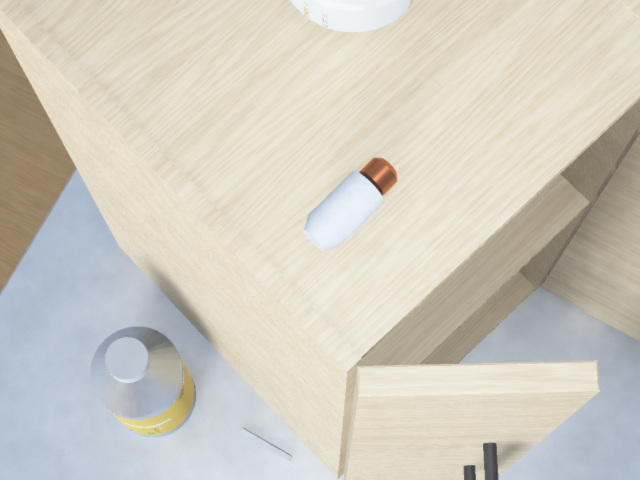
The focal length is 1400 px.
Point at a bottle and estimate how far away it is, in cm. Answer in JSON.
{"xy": [143, 381], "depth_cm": 98.8}
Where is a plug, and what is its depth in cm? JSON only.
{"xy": [350, 204], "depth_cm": 63.7}
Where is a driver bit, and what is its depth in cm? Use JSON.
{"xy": [266, 444], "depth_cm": 111.7}
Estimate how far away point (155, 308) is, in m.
1.151
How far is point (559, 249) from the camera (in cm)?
102.7
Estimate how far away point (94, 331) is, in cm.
114.6
